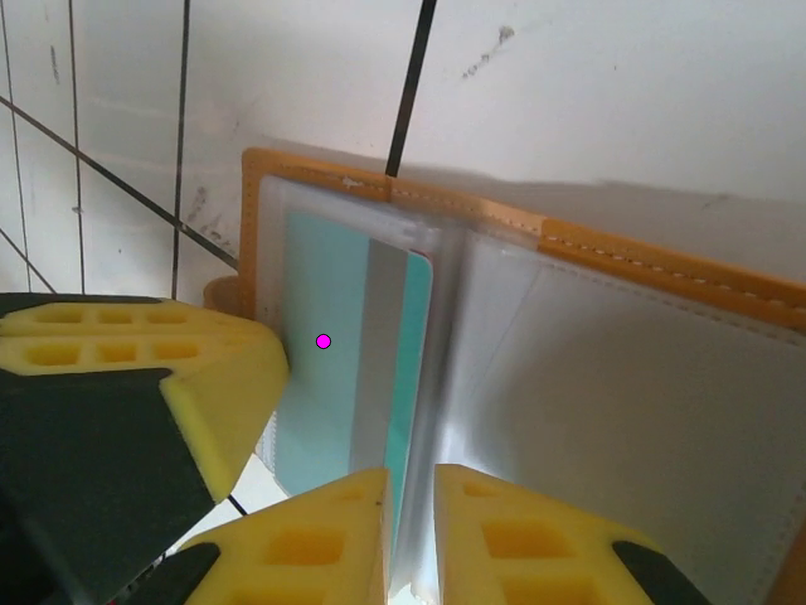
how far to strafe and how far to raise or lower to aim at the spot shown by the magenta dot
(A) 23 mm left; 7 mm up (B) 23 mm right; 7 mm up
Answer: (A) 23 mm left; 7 mm up
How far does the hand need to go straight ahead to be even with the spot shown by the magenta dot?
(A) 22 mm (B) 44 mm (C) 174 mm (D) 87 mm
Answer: (B) 44 mm
